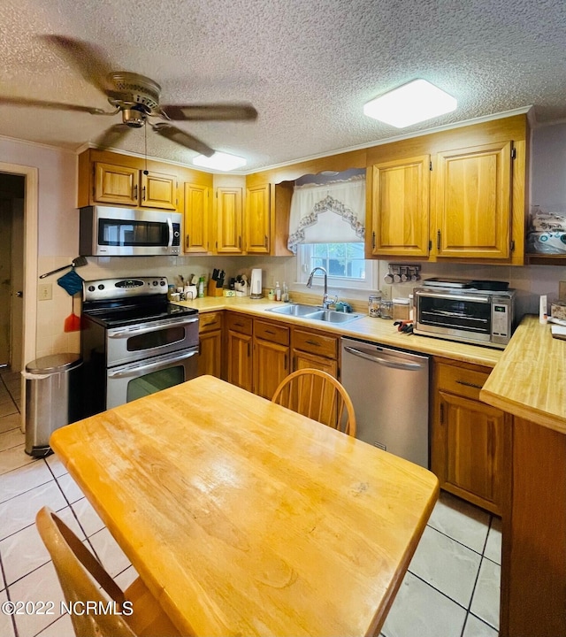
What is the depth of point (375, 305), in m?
2.965
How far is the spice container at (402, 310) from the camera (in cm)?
276.8
